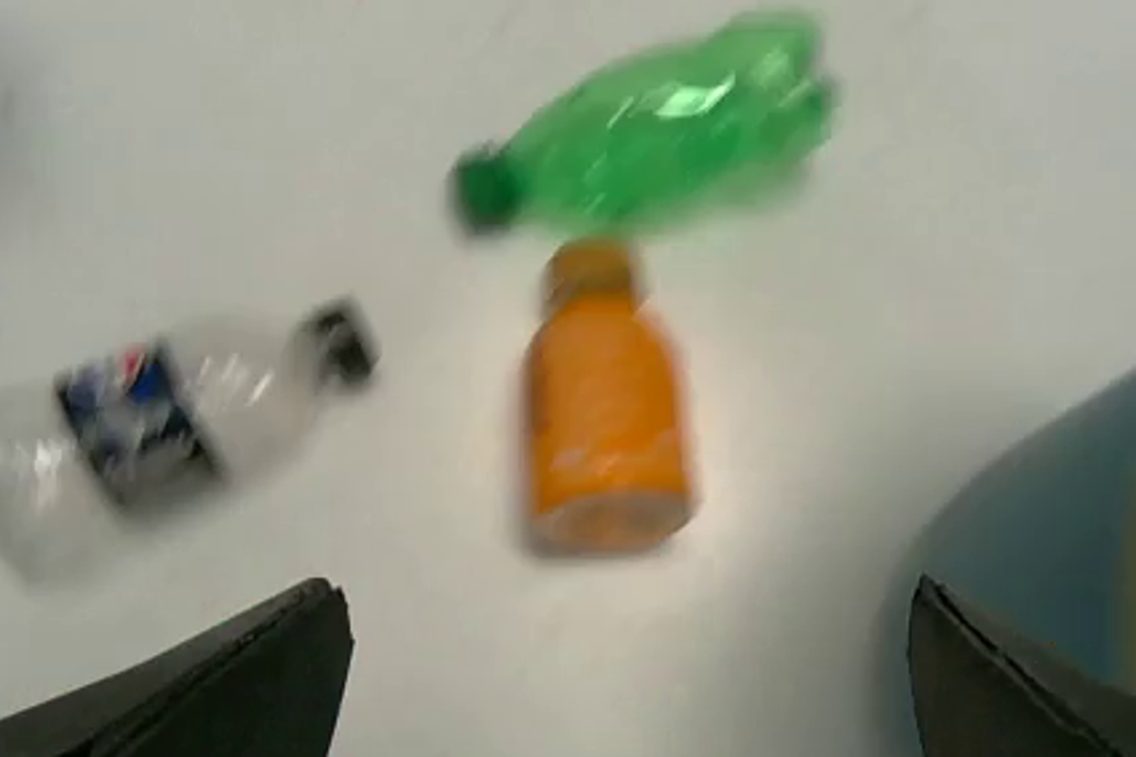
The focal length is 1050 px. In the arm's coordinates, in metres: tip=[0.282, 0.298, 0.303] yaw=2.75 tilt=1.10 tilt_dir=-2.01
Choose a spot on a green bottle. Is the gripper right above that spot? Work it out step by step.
Green bottle: pixel (704, 121)
Going straight down, the gripper lands at: (587, 669)
Gap right in the image ≈ 0.040 m
Gap up in the image ≈ 0.215 m
Image right, in the arm's axes = (cos(yaw), sin(yaw)) = (cos(2.75), sin(2.75)) = (-0.924, 0.382)
Image up, in the arm's axes = (-sin(yaw), cos(yaw)) = (-0.382, -0.924)
Move = gap right × image right + gap up × image up = 0.040 × (-0.924, 0.382) + 0.215 × (-0.382, -0.924) = (-0.119, -0.183) m
Goal = tip + move = (0.282, 0.298) + (-0.119, -0.183) = (0.163, 0.115) m
Distance to move = √((-0.119)² + (-0.183)²) = 0.218 m
Lined up (within 0.02 m)? 0.218 ≥ 0.02, so no
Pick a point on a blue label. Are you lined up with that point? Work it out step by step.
Blue label: pixel (121, 402)
Going straight down, the gripper lands at: (587, 669)
Gap right in the image ≈ -0.170 m
Gap up in the image ≈ 0.089 m
Image right, in the arm's axes = (cos(yaw), sin(yaw)) = (cos(2.75), sin(2.75)) = (-0.924, 0.382)
Image up, in the arm's axes = (-sin(yaw), cos(yaw)) = (-0.382, -0.924)
Move = gap right × image right + gap up × image up = -0.170 × (-0.924, 0.382) + 0.089 × (-0.382, -0.924) = (0.123, -0.147) m
Goal = tip + move = (0.282, 0.298) + (0.123, -0.147) = (0.405, 0.151) m
Distance to move = √(0.123² + (-0.147)²) = 0.192 m
Lined up (within 0.02 m)? 0.192 ≥ 0.02, so no
